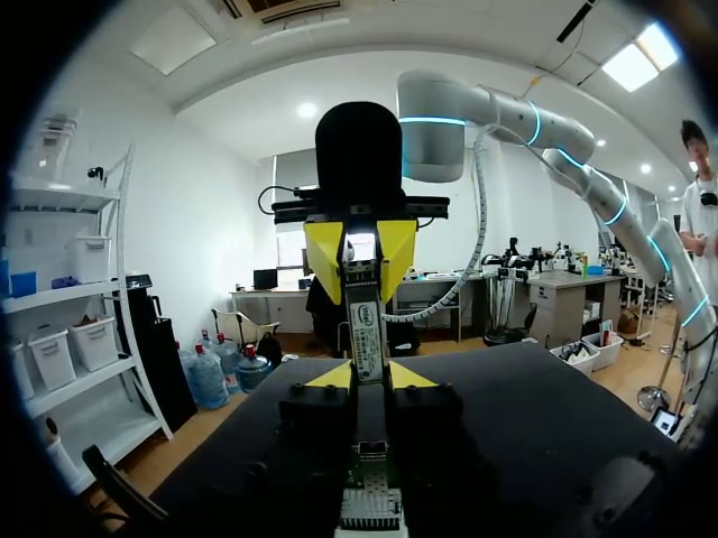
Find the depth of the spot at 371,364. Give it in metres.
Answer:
0.11
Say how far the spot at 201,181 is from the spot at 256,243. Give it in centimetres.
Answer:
130
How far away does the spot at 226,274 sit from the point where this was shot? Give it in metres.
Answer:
2.33
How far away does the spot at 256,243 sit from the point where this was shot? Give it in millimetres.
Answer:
3017
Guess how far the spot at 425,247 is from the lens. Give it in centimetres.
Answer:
283
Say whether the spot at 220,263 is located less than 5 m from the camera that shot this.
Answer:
yes
